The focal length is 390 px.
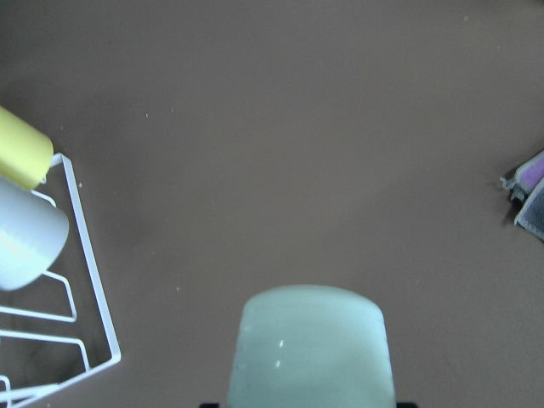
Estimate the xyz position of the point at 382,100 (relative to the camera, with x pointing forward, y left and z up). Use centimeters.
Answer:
(40.7, -11.4, 10.6)

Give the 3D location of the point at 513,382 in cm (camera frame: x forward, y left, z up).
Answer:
(31.4, -19.3, -14.5)

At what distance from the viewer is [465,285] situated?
0.34 meters

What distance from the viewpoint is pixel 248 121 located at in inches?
16.54

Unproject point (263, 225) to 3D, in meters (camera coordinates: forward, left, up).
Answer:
(0.382, 0.009, -0.022)

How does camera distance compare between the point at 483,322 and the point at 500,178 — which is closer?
the point at 483,322

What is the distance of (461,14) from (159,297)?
0.43 m

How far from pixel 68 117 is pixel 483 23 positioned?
1.549ft

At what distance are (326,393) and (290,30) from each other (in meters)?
0.42

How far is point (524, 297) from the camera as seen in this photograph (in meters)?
0.33

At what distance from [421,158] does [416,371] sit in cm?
19.4

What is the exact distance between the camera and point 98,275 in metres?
0.39

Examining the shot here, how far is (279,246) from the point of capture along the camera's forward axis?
37.4 centimetres

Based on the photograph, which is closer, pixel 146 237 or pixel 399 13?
pixel 146 237

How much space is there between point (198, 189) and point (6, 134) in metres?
0.17

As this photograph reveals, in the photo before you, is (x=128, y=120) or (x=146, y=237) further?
(x=128, y=120)

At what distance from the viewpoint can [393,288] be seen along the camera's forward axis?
1.145 feet

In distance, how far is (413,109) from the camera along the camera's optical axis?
400 millimetres

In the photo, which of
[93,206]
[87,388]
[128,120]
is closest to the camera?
[87,388]

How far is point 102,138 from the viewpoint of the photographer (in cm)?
43.8

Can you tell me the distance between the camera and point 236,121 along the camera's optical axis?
42.2 cm

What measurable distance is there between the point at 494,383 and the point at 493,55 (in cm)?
31.6

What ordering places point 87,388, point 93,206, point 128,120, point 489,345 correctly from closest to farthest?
1. point 489,345
2. point 87,388
3. point 93,206
4. point 128,120
